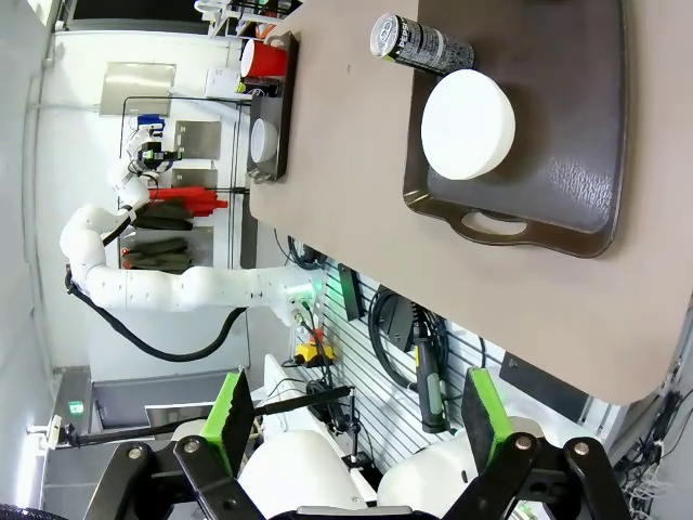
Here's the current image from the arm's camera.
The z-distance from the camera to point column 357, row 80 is 0.63 m.
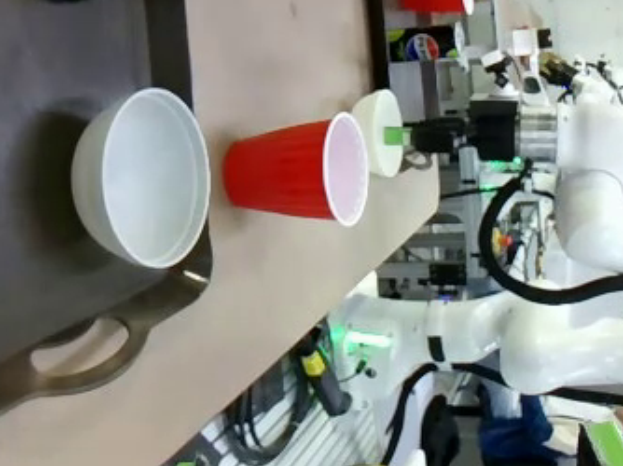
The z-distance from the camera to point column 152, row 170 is 0.48 m.
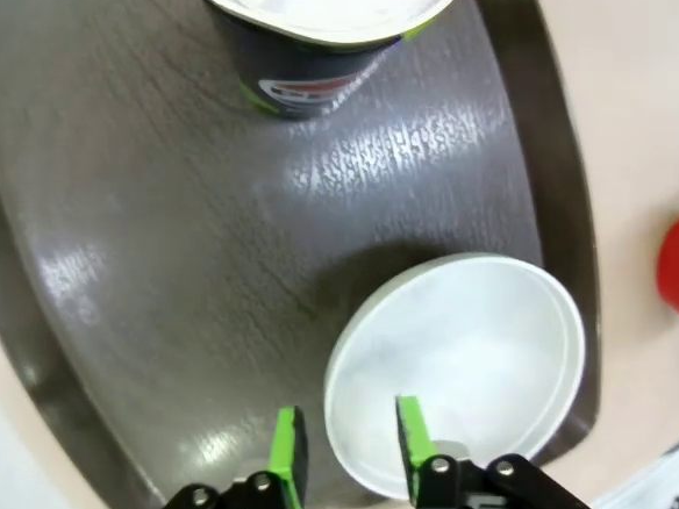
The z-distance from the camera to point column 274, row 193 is 0.18 m.
